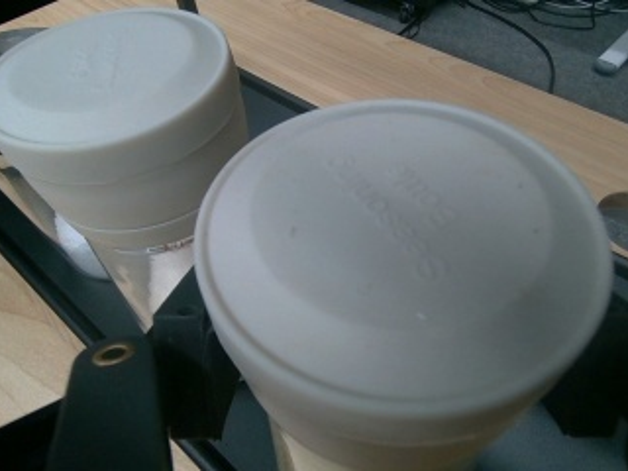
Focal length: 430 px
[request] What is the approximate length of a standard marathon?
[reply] A standard marathon is approximately 42.2 kilometres long.
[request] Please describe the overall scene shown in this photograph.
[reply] Two containers with pale lids stand on a dark tray, which rests on a light wooden surface. Black gripper parts are visible near the bottom of the view. In the background, cables lie on a grey floor.
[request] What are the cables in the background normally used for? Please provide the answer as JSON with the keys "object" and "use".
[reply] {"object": "cables", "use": "carrying electrical power or data between devices"}
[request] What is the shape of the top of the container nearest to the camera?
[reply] The top of the nearest container is round.
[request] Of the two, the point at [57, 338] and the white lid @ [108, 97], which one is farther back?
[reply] point at [57, 338]
